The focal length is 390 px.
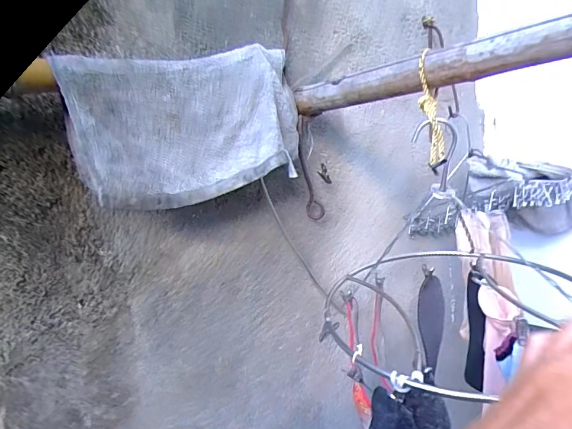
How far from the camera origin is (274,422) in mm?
672

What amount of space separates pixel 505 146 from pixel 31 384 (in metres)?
1.107

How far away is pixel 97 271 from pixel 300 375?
15.84 inches

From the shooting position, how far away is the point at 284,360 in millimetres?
681

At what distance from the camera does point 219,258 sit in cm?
59.8

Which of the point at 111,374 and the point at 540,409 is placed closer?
the point at 540,409

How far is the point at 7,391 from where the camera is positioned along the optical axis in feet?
1.513

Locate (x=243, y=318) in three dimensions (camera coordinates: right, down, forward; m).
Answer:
(-0.068, 0.166, 0.626)

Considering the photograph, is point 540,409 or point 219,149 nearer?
point 540,409

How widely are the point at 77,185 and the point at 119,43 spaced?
0.634 feet

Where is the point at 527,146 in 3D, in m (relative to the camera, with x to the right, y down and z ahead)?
(0.617, -0.175, 1.003)

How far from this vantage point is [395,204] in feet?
2.764

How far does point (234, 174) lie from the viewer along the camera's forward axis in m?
0.531

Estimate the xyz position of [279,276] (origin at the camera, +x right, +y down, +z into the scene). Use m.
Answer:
(-0.010, 0.104, 0.661)

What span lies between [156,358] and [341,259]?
36.9cm

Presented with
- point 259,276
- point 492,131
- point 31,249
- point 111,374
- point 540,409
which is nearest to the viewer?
point 540,409

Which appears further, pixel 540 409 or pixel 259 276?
pixel 259 276

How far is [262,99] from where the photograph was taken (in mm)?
569

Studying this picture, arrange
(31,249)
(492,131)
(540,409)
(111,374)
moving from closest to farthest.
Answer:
(540,409) → (31,249) → (111,374) → (492,131)

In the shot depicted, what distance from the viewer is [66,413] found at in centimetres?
48.5

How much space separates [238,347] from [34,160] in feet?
1.274

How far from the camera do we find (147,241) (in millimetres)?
532

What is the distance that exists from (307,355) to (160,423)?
273mm
